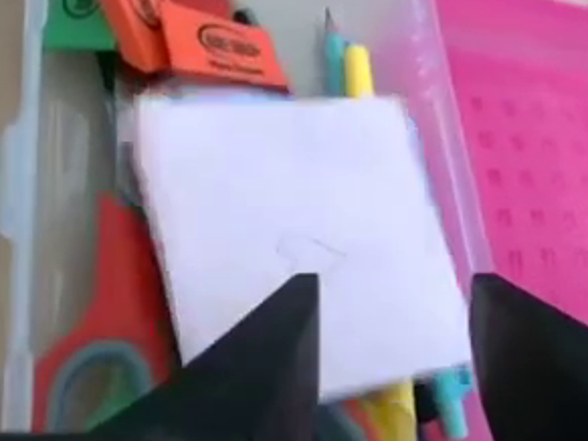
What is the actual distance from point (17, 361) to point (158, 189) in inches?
1.81

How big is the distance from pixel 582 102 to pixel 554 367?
0.26 metres

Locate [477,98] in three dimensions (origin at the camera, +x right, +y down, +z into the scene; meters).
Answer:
(0.077, -0.051, 0.268)

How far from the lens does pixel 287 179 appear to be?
0.16 meters

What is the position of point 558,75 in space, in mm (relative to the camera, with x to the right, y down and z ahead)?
(124, -67, 296)

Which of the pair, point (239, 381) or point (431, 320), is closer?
point (239, 381)

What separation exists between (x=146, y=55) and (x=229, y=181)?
44 millimetres

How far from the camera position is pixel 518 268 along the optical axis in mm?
247

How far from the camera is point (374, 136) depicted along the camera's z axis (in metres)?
0.17

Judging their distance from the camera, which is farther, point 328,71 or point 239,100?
point 328,71

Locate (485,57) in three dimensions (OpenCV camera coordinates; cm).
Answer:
(8.4, -7.1, 27.8)

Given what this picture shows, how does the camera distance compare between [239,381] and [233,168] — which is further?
[233,168]

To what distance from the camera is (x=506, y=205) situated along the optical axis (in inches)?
10.06

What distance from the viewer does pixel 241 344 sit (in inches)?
3.10

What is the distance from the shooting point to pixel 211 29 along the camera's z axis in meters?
0.18

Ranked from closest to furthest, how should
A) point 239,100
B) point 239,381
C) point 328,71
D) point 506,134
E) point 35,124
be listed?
point 239,381, point 35,124, point 239,100, point 328,71, point 506,134

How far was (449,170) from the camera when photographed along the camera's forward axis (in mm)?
208

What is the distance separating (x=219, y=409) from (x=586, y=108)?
286mm

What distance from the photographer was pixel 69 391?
137 millimetres

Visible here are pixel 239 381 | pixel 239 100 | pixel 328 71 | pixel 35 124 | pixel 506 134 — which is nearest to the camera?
pixel 239 381

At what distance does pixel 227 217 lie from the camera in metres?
0.15

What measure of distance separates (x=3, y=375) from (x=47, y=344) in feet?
0.04
